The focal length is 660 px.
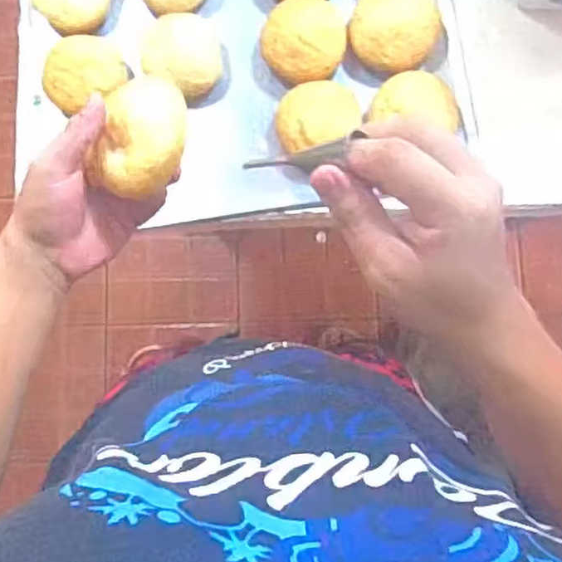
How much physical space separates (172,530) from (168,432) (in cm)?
11.1

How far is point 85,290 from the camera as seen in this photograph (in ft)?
4.772

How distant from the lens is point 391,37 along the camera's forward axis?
2.083ft

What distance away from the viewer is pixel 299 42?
638 mm

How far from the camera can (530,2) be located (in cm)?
64.2

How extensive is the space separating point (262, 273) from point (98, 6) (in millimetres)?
831

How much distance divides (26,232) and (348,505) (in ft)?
0.934

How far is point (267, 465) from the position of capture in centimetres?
33.3

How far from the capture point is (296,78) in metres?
0.660

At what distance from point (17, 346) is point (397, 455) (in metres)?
0.271

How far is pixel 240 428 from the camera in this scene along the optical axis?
1.203 ft

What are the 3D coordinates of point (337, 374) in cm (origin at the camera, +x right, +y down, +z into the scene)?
(3.5, 6.0, 43.6)

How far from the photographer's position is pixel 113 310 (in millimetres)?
1467

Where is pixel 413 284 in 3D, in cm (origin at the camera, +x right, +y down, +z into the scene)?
(6.6, 0.1, 34.2)

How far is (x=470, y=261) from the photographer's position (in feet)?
1.099

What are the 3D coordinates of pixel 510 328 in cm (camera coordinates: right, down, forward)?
(12.0, 2.4, 36.4)

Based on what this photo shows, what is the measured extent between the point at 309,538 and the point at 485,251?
0.526 feet
